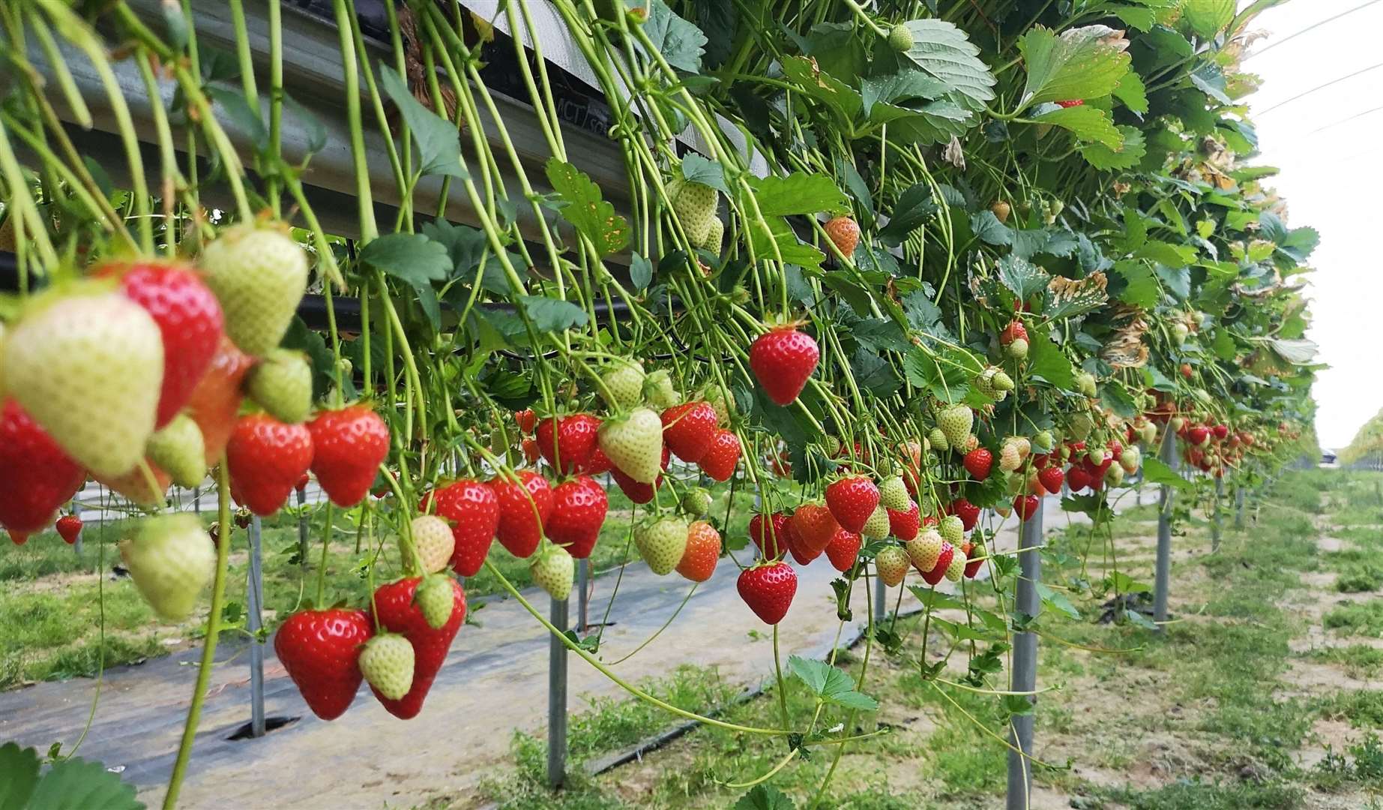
what length is the strawberry located at (175, 324) -> 1.3 inches
Would the green unripe strawberry located at (256, 284) make it through a 3 inches-wide passage? -> Yes
What distance separates the strawberry located at (175, 324) from the green unripe strawberry located at (256, 284)? -> 1.0 inches
closer to camera: the green leaf located at (1072, 64) or the strawberry located at (175, 324)? -> The strawberry
